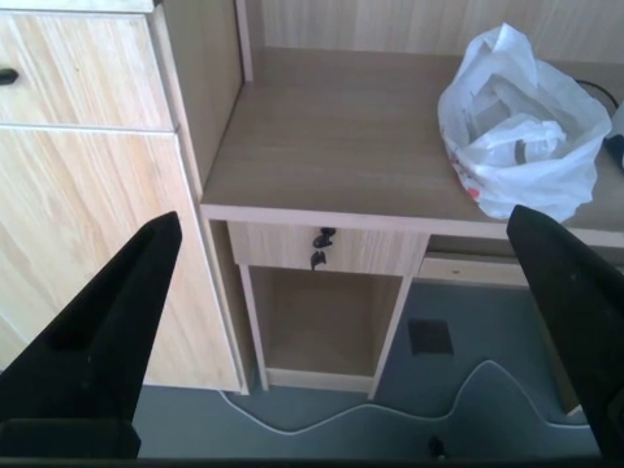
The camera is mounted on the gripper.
Which has the larger depth value, pixel <177, 81> or pixel <31, 325>? Answer in a sentence.
=> Pixel <31, 325>, it's more distant.
i need the depth for the bag at <525, 124>
A rough figure will do. Tell me briefly.
=> 0.47 metres from the camera.
Estimate the camera's range to pixel <216, 245>. A rough figure will do. Tell me briefly.
=> Maybe 0.61 metres.
Can you estimate how far the bag at <525, 124> is from pixel <536, 195>? A rough figure will do. Tell me briefly.
=> roughly 0.08 metres
Compute the depth of pixel <354, 410> in camera coordinates. A rough figure will do. Tell me briefly.
=> 0.97 metres, roughly.
